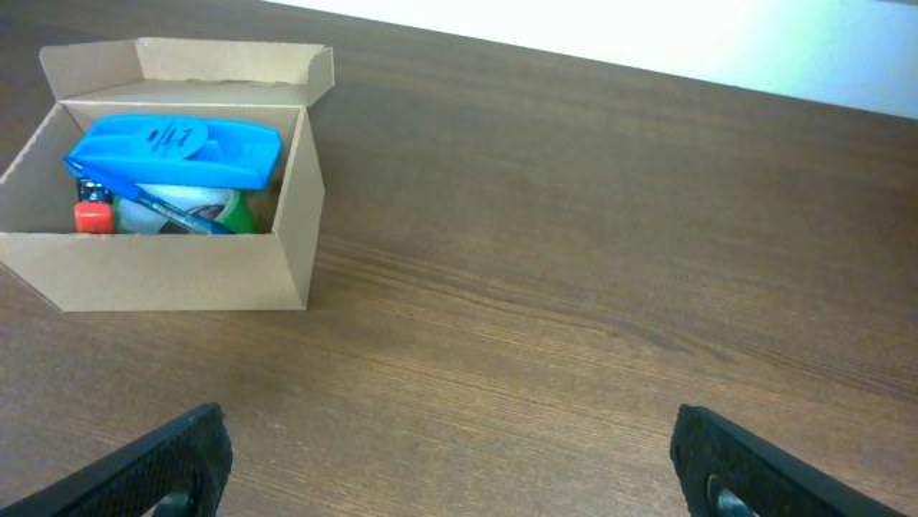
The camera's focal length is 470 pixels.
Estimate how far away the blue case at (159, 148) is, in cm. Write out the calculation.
True size ≈ 14.4 cm
Edges: (78, 144), (277, 156)
Size in pixels = √((277 − 78)² + (156 − 144)²) = 199 px
Depth = focal length × true size / size in pixels = 470 × 14.4 / 199 = 34.0 cm
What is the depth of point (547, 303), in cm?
40.2
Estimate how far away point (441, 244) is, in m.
0.433
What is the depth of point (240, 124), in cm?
35.9
